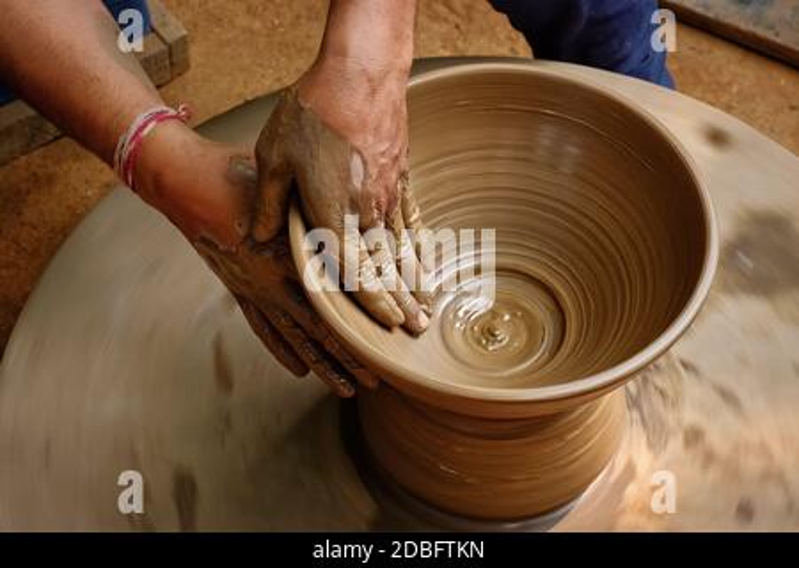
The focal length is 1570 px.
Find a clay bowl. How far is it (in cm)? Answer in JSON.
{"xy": [553, 288], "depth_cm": 114.4}
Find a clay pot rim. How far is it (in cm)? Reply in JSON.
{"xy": [551, 391], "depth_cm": 91.6}
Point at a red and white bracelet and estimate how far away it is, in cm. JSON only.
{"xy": [139, 135], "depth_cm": 111.5}
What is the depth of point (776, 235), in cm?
116.7
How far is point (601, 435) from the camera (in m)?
1.063
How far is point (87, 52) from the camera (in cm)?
114.5
